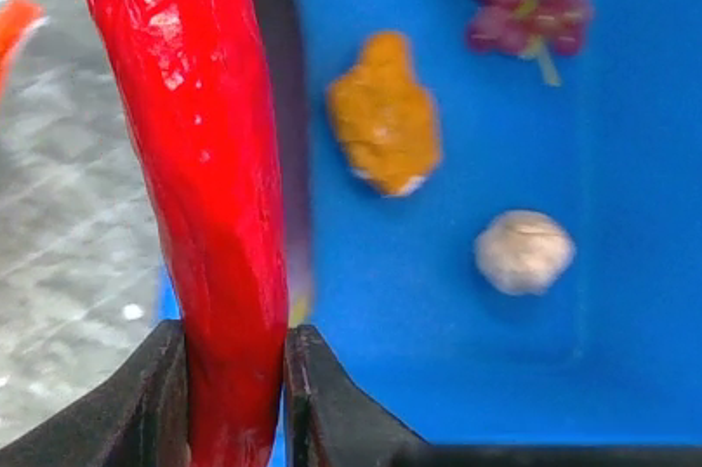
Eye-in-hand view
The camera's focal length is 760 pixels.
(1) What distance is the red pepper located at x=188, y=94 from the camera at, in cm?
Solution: The red pepper located at x=188, y=94 lies at roughly 11.6 cm from the camera.
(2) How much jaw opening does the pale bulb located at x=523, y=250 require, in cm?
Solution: The physical width of the pale bulb located at x=523, y=250 comes out to 4.6 cm.
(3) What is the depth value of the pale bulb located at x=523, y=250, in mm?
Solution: The z-distance from the camera to the pale bulb located at x=523, y=250 is 393 mm.
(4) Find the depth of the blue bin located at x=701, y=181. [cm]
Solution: The depth of the blue bin located at x=701, y=181 is 38.9 cm.
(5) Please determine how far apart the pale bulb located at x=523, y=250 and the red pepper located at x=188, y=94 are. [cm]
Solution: The Euclidean distance from the pale bulb located at x=523, y=250 to the red pepper located at x=188, y=94 measures 31.4 cm.
